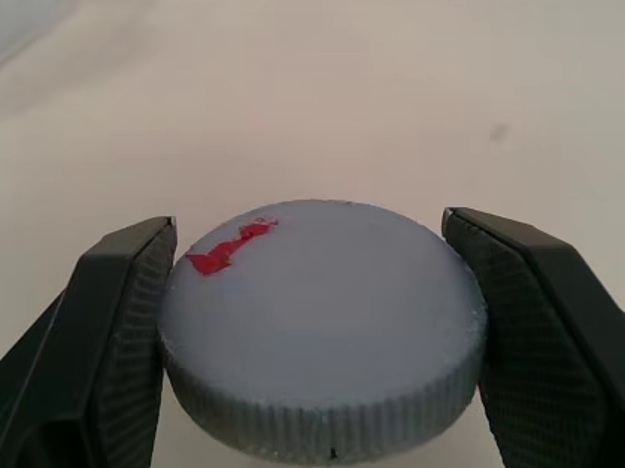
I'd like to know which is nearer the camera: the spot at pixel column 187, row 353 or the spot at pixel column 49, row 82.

The spot at pixel column 187, row 353

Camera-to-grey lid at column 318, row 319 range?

About 7.9 centimetres

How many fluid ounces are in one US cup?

8 fluid ounces

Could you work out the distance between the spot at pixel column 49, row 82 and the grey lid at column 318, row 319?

About 17.8 centimetres

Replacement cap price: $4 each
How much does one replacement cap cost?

$4

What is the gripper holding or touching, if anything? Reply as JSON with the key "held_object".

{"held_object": "grey lid"}

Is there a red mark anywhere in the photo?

Yes, there is.

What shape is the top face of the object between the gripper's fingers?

Its top face is round.

